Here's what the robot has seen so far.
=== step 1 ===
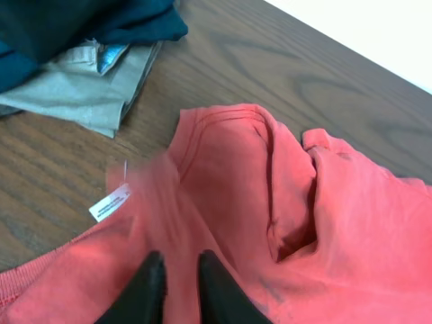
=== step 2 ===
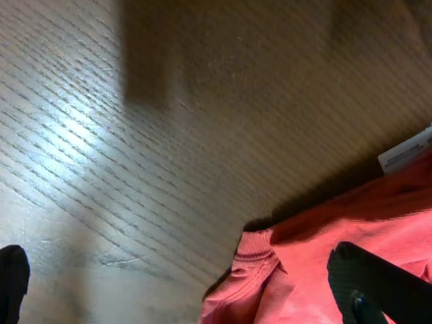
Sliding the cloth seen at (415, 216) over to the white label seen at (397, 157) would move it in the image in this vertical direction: up.
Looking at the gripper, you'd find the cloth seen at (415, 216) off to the right in this shot.
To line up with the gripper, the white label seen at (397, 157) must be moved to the left in this image.
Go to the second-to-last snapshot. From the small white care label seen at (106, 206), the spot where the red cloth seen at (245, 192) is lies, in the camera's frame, 10 centimetres right, 1 centimetre up and 3 centimetres forward.
